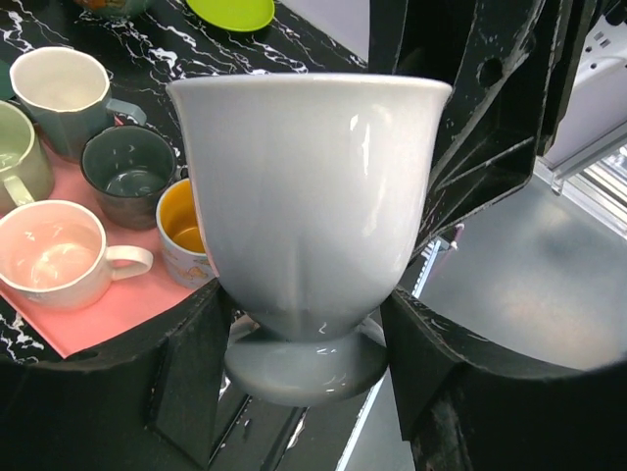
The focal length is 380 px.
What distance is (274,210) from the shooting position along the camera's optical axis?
3.75 inches

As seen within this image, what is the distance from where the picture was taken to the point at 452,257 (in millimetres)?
579

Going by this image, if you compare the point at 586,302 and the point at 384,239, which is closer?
the point at 384,239

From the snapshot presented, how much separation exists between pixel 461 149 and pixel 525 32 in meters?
0.044

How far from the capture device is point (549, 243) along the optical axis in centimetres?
65.7

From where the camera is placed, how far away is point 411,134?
3.77 inches

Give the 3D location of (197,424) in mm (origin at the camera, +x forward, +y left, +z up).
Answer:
(92, 28, -45)

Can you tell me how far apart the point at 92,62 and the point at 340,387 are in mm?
424

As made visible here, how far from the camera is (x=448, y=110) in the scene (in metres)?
0.135

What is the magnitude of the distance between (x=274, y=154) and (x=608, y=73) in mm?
481

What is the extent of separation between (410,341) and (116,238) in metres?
0.421

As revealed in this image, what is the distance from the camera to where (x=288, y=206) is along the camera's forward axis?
94 mm

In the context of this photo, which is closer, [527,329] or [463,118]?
[463,118]

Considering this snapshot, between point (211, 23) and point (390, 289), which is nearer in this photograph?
point (390, 289)

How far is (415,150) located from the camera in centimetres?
10.0

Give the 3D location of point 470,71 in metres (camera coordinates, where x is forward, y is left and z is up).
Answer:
(0.128, -0.053, 0.057)

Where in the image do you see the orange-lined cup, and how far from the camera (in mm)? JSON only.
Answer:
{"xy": [184, 235], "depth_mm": 453}

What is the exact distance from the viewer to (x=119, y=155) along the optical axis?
0.418m
